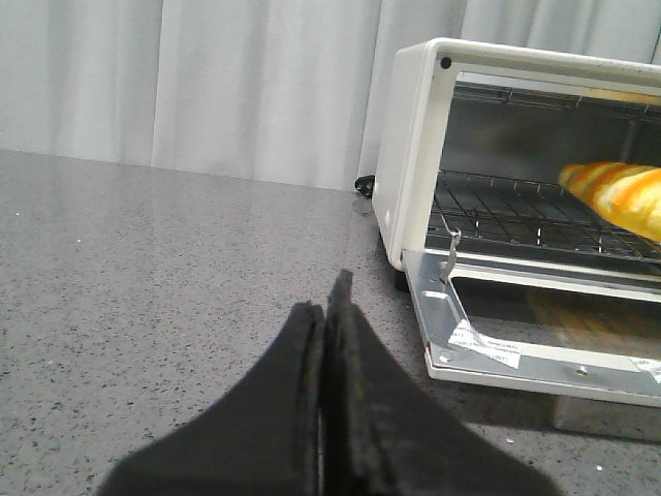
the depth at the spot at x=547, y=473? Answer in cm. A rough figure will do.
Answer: Approx. 24 cm.
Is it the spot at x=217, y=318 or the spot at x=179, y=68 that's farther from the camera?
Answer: The spot at x=179, y=68.
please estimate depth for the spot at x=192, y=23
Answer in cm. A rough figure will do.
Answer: Approx. 71 cm.
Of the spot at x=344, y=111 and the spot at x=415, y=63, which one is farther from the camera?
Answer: The spot at x=344, y=111.
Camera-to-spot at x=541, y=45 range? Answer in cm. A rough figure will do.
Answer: Approx. 73 cm.
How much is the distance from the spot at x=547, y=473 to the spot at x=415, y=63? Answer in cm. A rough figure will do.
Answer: Approx. 29 cm.
